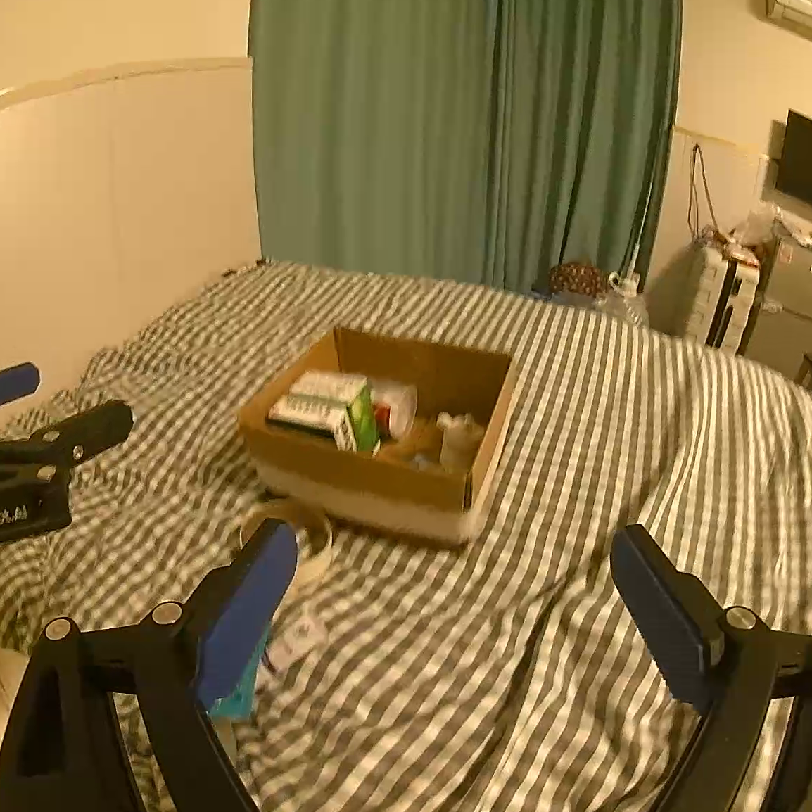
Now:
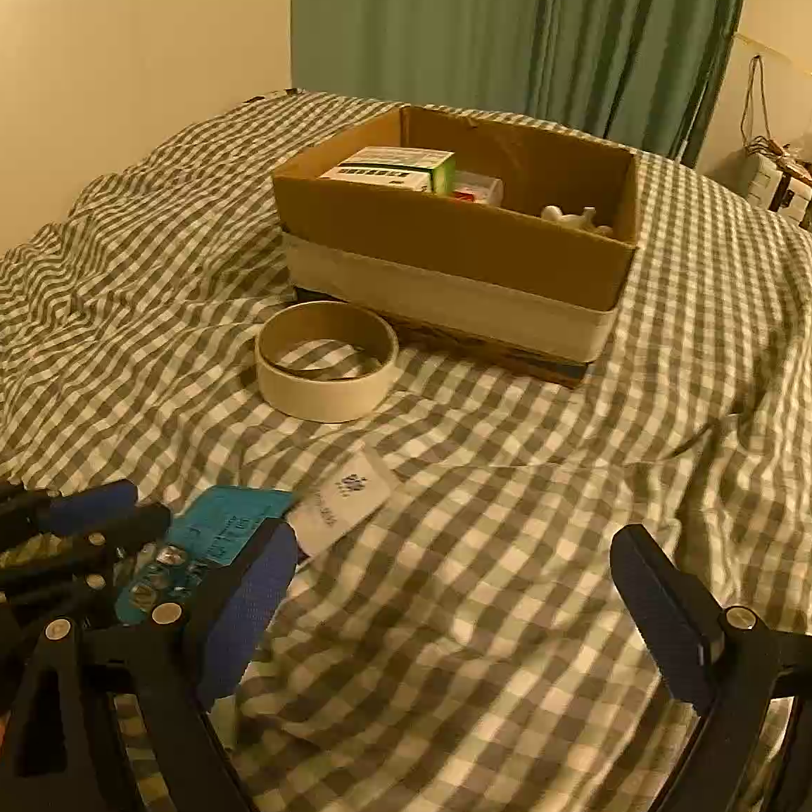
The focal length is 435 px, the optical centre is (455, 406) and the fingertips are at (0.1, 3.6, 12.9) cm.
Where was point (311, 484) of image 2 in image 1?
[279, 629]
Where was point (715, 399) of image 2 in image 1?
[577, 551]
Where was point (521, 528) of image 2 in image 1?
[401, 656]
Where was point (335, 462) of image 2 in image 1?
[293, 616]
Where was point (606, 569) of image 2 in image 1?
[453, 682]
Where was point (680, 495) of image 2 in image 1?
[530, 630]
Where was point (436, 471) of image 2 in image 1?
[354, 621]
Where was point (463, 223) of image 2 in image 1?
[360, 466]
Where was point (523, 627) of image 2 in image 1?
[399, 712]
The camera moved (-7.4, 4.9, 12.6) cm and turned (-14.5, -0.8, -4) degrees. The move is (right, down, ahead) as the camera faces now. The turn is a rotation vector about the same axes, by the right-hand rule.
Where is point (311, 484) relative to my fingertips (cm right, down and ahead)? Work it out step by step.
In image 1: (279, 629)
Lens distortion: too large to triangulate
Depth by eye ≈ 19.5 cm
Right of the camera ≈ -6.8 cm
Down from the camera ≈ 3.7 cm
From the fingertips = (right, down, depth) - fingertips = (-6.8, 3.7, 19.5) - (0.1, 3.6, 12.9) = (-6.9, 0.1, 6.6) cm
If I closed now, would that point be between the fingertips? no
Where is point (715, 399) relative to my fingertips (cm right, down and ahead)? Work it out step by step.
In image 1: (577, 551)
Lens distortion: too large to triangulate
Depth by eye ≈ 27.0 cm
Right of the camera ≈ 18.6 cm
Down from the camera ≈ -0.5 cm
From the fingertips = (right, down, depth) - fingertips = (18.6, -0.5, 27.0) - (0.1, 3.6, 12.9) = (18.5, -4.1, 14.1) cm
If I closed now, would that point be between the fingertips? no
